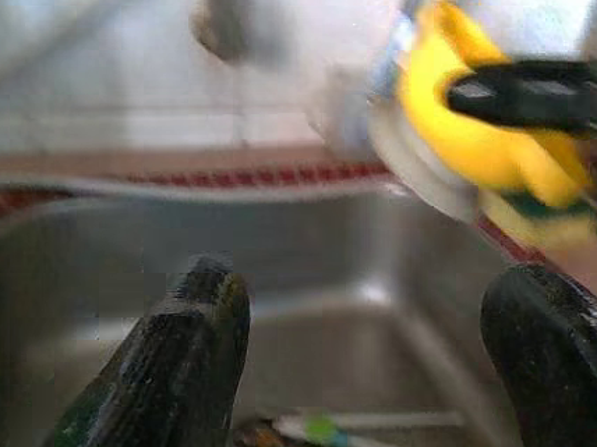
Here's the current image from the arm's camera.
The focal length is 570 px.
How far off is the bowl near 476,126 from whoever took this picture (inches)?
10.5 inches
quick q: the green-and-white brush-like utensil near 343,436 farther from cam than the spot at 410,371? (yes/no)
no
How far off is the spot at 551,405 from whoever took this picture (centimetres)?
7.6 centimetres
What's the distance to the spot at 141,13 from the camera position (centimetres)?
48.9 centimetres
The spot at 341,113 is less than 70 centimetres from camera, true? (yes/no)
yes
